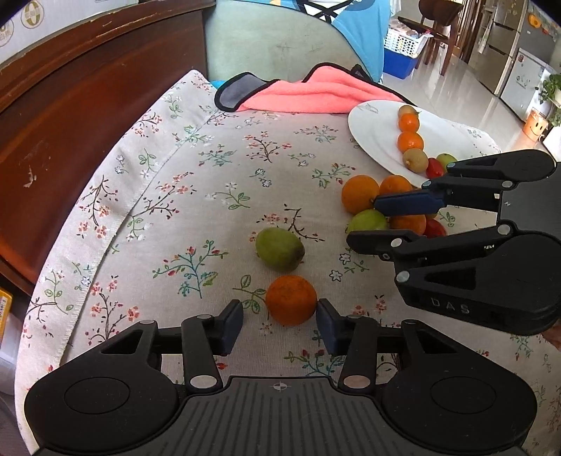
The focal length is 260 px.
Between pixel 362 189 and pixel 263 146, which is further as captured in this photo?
pixel 263 146

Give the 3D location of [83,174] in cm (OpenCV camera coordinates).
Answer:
(-19.1, -6.6, 19.4)

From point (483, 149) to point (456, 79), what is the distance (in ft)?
8.185

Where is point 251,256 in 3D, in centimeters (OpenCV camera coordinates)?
(-2.2, 1.0, 19.2)

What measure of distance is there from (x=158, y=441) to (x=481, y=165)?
0.207 meters

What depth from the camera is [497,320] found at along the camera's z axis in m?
0.075

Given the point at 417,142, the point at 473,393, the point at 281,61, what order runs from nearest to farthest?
the point at 473,393 < the point at 417,142 < the point at 281,61

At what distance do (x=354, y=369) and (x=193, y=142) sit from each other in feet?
0.954

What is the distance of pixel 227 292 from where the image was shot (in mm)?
176

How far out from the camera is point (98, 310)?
0.161 meters

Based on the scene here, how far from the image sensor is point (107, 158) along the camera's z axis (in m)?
0.207

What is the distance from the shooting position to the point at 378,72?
367mm

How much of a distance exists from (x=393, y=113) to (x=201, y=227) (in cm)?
31.2

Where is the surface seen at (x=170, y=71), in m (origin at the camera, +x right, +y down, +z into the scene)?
(-0.156, -0.240, 0.286)

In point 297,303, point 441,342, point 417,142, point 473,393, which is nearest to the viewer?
point 473,393

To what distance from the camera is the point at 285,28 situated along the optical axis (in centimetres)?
32.5

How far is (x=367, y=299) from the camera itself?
177 mm

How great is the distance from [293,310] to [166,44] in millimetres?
359

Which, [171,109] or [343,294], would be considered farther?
[171,109]

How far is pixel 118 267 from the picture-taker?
0.597 ft

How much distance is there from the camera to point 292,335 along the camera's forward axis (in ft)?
0.530

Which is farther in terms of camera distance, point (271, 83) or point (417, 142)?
point (271, 83)

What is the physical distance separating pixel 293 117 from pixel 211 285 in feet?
0.827
